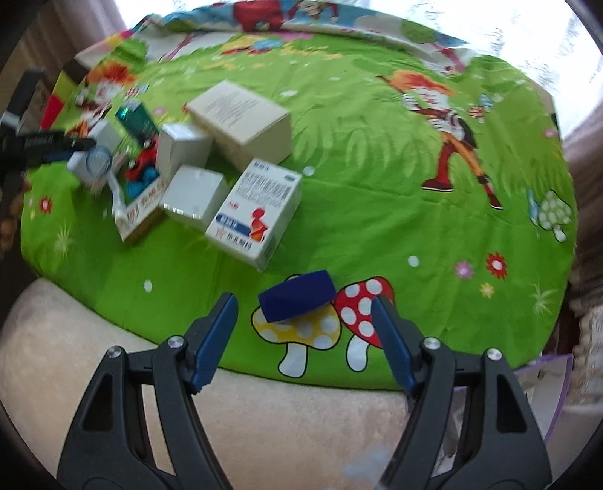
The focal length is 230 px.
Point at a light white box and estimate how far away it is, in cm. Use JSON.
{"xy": [254, 216], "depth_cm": 14.7}
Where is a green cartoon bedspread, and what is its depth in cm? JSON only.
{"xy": [438, 201], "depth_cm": 19.9}
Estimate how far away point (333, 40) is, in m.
0.323
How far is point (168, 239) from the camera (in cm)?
18.1
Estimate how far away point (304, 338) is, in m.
0.157
